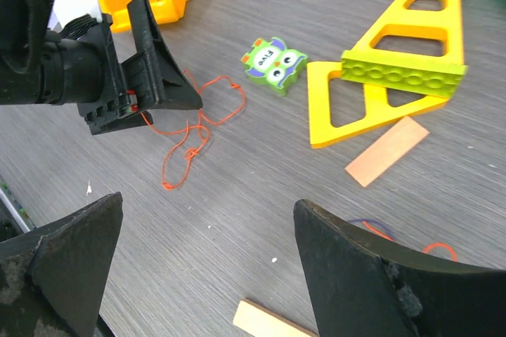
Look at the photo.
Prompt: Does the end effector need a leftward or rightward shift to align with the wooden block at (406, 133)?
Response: right

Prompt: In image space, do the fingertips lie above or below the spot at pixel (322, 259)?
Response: above

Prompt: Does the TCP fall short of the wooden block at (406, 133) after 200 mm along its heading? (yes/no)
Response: no

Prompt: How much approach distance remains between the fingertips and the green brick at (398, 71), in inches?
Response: 6.2

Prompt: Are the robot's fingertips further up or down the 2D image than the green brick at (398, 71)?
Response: down

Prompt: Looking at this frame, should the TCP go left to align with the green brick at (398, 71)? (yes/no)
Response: no

